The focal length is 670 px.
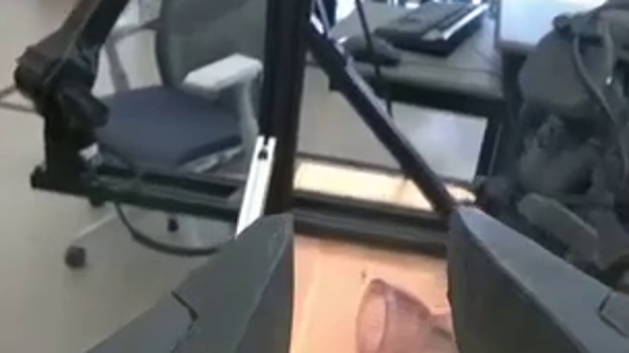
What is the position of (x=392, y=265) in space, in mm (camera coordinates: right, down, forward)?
(83, 93, 719)

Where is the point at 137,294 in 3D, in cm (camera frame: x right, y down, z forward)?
(-52.3, 34.3, 200.5)

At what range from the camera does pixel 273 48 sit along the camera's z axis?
660mm

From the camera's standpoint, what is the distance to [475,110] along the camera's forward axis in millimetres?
1139

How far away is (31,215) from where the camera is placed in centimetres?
235.1

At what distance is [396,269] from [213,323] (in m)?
0.66

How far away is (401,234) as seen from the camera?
0.75 meters

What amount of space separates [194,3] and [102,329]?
1049 millimetres

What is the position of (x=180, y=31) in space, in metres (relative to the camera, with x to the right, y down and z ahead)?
(-0.440, -0.476, 2.166)

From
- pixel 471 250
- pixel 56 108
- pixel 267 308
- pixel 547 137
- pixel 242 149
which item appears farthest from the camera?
pixel 242 149

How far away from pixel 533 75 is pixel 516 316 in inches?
18.41

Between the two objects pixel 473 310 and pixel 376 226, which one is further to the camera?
pixel 376 226

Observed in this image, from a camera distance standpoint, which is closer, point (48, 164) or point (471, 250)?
point (471, 250)

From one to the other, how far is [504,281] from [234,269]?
0.03 meters

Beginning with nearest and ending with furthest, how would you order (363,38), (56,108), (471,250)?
(471,250)
(56,108)
(363,38)

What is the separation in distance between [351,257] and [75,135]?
1.112 ft

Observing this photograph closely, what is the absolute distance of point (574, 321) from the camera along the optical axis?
7.1cm

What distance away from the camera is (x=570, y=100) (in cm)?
50.5

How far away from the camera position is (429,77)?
3.747 ft

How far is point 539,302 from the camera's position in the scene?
0.248ft

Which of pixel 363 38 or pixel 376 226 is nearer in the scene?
pixel 376 226

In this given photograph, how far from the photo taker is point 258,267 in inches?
3.22

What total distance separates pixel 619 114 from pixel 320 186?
0.41 metres
